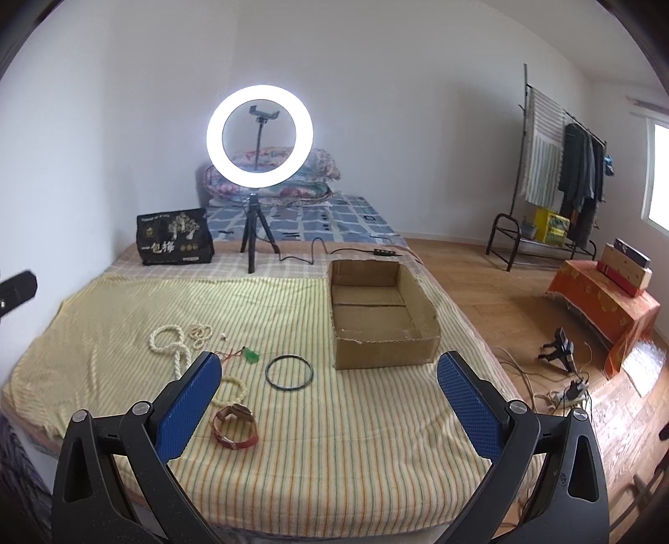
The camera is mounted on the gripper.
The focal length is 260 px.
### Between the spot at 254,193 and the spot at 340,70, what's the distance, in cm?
approximately 143.7 cm

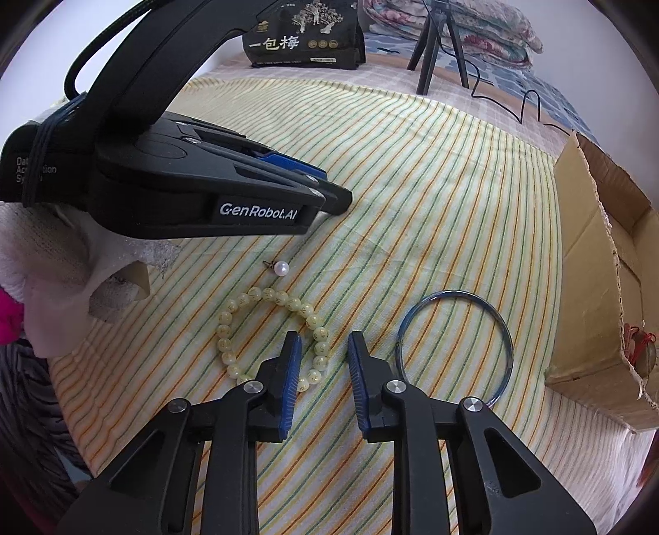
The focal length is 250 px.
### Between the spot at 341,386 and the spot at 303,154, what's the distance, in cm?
approximately 17.0 cm

